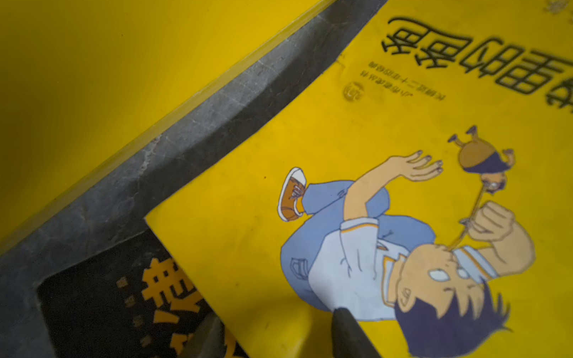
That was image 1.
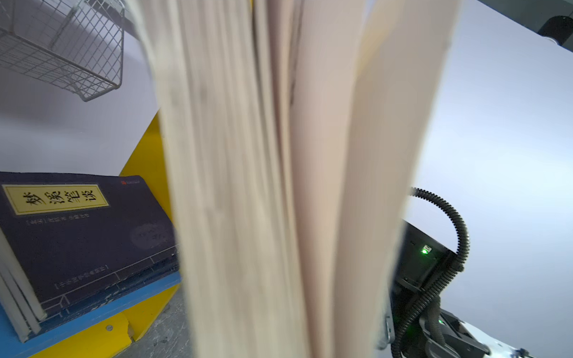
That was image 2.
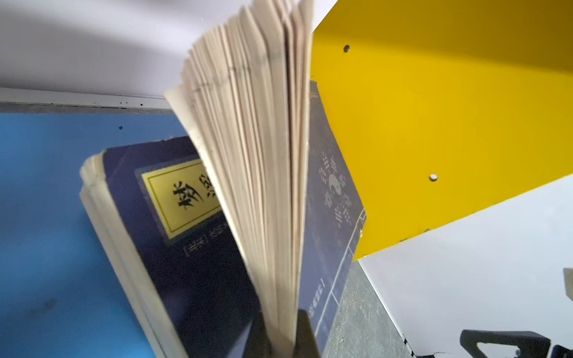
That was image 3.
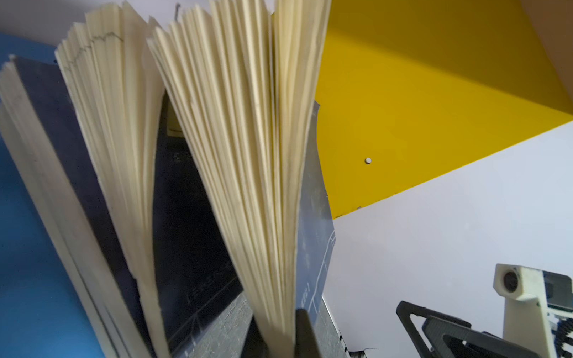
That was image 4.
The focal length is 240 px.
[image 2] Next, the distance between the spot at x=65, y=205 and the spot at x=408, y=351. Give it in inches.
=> 12.6
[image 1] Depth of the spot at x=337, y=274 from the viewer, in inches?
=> 3.8
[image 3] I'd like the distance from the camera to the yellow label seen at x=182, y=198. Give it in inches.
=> 4.6
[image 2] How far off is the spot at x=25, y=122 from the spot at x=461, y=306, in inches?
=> 38.7
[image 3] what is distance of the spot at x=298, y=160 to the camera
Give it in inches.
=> 2.7
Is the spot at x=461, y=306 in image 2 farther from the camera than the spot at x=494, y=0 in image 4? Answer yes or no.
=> yes
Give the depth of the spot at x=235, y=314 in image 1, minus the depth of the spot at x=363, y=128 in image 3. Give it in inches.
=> -5.1
